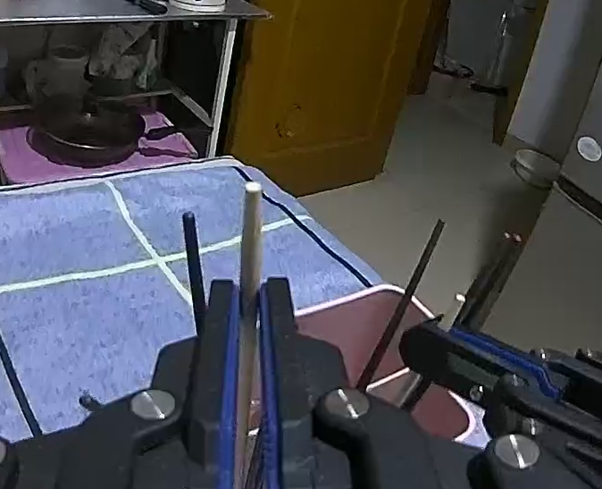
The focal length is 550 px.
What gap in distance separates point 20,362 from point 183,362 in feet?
1.081

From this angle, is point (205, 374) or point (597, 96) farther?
point (597, 96)

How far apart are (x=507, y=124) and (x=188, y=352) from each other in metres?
3.230

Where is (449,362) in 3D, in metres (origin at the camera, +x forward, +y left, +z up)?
(0.183, -0.051, -0.042)

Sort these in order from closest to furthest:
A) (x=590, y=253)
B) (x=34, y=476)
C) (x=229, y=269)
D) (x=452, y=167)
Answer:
1. (x=34, y=476)
2. (x=229, y=269)
3. (x=590, y=253)
4. (x=452, y=167)

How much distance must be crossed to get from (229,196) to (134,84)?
109.9 centimetres

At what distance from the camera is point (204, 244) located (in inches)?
21.07

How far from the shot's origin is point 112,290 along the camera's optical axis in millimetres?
453

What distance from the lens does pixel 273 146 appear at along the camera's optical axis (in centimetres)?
178.9

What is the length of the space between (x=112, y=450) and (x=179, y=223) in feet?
1.628

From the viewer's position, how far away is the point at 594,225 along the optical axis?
1069 millimetres

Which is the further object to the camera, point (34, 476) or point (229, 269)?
point (229, 269)

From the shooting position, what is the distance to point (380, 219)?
2036 millimetres

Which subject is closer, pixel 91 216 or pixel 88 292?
pixel 88 292

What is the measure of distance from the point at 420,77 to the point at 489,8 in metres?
0.948

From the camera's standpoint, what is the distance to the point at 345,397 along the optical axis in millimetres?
83

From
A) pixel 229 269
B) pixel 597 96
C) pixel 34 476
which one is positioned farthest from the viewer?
pixel 597 96

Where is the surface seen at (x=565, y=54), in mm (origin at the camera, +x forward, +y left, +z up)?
(2579, -1447, 952)

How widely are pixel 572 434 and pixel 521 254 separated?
3.934ft

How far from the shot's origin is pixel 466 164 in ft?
8.782

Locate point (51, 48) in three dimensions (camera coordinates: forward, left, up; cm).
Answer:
(139.8, 72.0, 55.1)

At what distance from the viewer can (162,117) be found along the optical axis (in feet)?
5.165

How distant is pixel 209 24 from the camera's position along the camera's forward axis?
1527 millimetres
